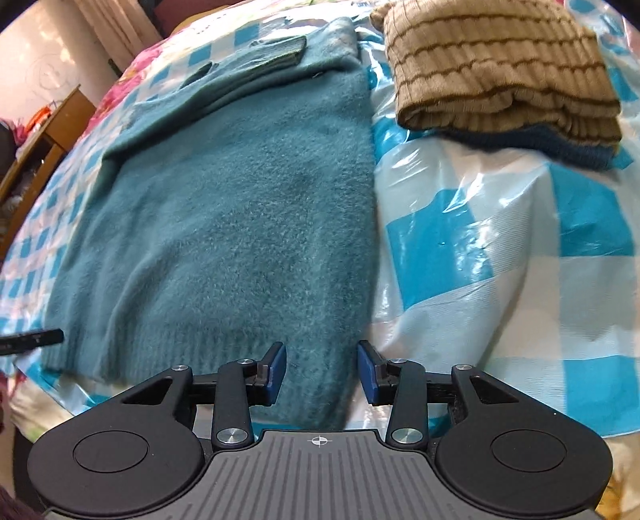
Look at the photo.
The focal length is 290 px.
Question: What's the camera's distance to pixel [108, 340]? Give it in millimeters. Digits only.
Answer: 203

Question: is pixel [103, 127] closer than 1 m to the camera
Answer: Yes.

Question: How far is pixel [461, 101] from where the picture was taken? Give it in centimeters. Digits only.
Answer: 14.1

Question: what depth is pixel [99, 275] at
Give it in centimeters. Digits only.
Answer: 25.2

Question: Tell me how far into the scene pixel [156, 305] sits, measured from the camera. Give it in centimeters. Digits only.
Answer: 20.0

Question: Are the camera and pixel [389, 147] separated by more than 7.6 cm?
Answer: Yes.

